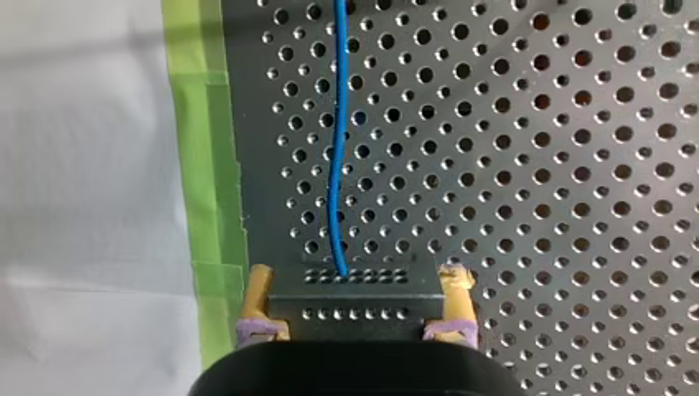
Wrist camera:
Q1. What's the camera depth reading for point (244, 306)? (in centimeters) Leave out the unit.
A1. 11.9

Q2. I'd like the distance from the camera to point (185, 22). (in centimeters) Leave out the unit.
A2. 30.2

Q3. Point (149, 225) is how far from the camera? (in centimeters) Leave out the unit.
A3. 35.4

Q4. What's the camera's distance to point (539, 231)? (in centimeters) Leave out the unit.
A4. 28.3

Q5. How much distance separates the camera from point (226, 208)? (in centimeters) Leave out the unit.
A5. 32.9

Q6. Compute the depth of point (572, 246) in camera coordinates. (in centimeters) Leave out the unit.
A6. 28.1

